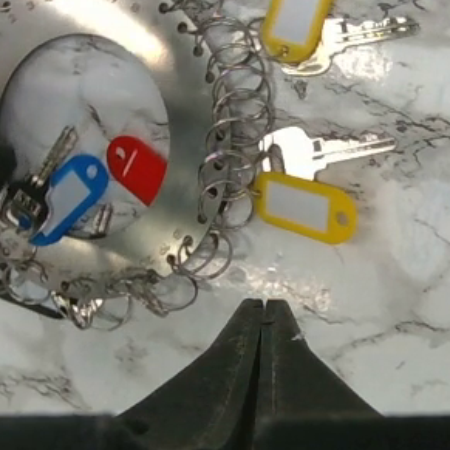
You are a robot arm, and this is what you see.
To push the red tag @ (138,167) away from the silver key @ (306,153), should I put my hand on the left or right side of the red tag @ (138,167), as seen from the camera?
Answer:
right
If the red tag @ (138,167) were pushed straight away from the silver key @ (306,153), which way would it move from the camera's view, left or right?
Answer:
left
